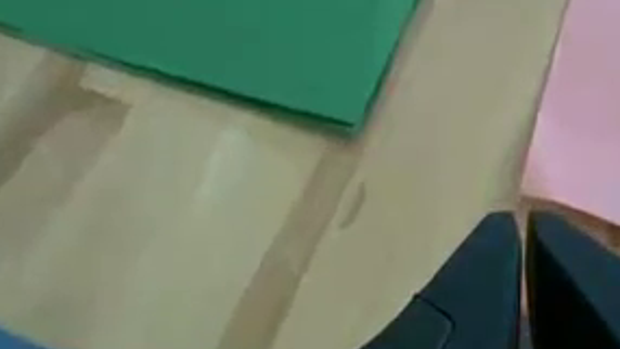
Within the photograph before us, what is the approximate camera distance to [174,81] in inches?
10.99

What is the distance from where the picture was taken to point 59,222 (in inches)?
10.15

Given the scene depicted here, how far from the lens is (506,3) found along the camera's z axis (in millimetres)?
284

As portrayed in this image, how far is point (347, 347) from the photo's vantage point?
0.229 meters

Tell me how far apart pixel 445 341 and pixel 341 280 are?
0.174 metres

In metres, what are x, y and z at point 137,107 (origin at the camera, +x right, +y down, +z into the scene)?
(-0.062, -0.025, 0.276)

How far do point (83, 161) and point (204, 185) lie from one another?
1.75 inches

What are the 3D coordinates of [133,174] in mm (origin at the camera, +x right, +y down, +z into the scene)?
(-60, -1, 263)

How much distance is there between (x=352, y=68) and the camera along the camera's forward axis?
275 millimetres

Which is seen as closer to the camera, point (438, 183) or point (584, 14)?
point (438, 183)

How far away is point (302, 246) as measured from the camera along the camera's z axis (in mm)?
245

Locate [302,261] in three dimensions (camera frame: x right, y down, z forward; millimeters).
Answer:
(-1, 29, 243)

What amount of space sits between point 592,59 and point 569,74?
1.3 centimetres

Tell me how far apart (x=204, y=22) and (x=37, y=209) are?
93mm

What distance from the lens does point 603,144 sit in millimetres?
251

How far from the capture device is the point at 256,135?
0.266 metres

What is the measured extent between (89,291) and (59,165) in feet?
0.162

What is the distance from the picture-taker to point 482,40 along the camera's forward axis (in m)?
0.276

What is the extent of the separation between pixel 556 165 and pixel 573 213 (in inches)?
0.77
